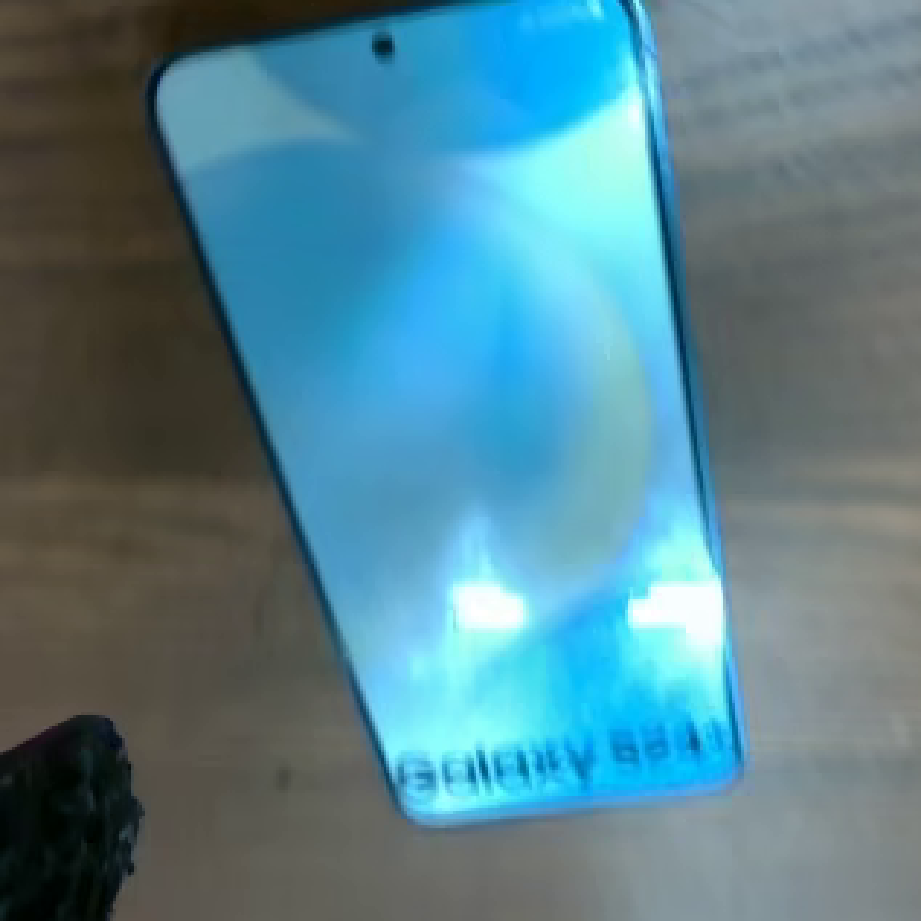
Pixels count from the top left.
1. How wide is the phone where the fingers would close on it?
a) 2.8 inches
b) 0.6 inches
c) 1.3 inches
a
